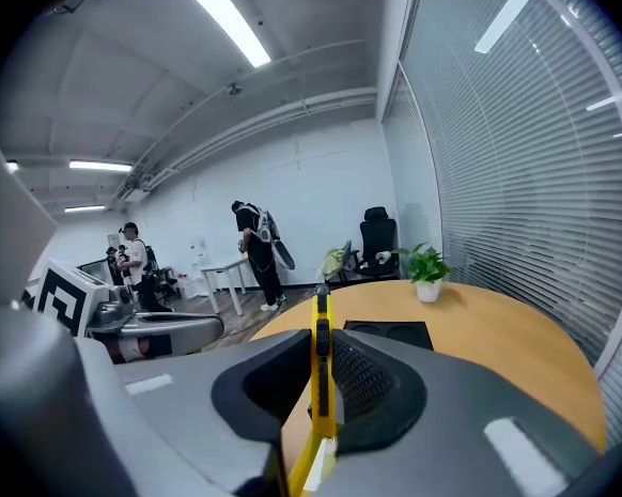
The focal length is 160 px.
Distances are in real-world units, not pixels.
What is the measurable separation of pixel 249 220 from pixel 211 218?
167.6 centimetres

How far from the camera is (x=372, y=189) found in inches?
86.78

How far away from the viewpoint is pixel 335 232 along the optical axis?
97.05 inches

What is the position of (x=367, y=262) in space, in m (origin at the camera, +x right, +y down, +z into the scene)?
(0.719, 0.181, 1.992)

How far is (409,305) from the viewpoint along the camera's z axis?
0.525 metres

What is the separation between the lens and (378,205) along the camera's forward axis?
2217mm

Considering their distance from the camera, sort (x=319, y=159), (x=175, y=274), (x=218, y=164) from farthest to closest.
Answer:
(x=175, y=274) > (x=218, y=164) > (x=319, y=159)

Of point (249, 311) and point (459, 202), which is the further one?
point (249, 311)

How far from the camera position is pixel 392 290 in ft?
2.204

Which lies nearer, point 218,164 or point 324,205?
point 324,205

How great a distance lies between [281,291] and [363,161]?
2.263 meters

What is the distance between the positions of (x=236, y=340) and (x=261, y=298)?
41.80 inches

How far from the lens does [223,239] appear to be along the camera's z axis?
9.898 feet

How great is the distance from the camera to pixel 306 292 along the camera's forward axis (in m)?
2.626

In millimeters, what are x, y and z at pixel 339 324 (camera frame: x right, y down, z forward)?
(95, 262, 520)

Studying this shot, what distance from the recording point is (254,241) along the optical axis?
6.590 feet

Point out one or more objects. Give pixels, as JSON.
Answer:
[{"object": "knife", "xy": [320, 369]}]

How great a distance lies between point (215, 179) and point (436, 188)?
11.626ft
